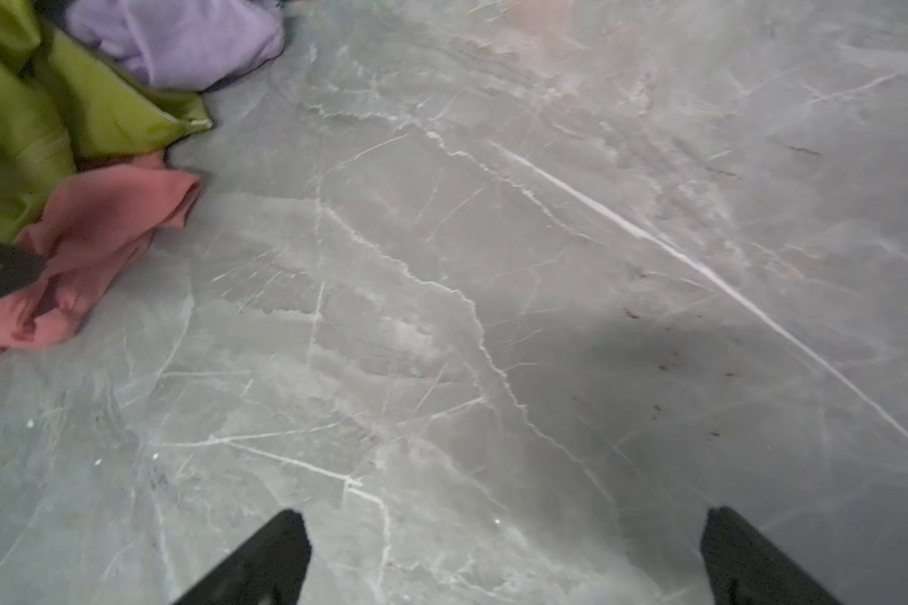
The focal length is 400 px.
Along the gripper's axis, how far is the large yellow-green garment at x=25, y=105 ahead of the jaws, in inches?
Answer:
9.9 in or so.
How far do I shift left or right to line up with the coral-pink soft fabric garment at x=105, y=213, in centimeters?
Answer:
Close to 27.2 cm left.
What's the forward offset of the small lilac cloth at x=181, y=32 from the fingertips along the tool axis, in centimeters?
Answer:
Roughly 31.3 cm.
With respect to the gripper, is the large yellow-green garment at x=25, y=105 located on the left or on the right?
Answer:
Looks like left.
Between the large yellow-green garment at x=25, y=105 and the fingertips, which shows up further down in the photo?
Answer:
The fingertips are further down in the photo.
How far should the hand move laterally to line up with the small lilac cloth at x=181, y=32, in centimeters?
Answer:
Probably 25.0 cm left.
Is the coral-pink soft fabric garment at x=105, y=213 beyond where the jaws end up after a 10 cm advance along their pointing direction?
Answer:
Yes
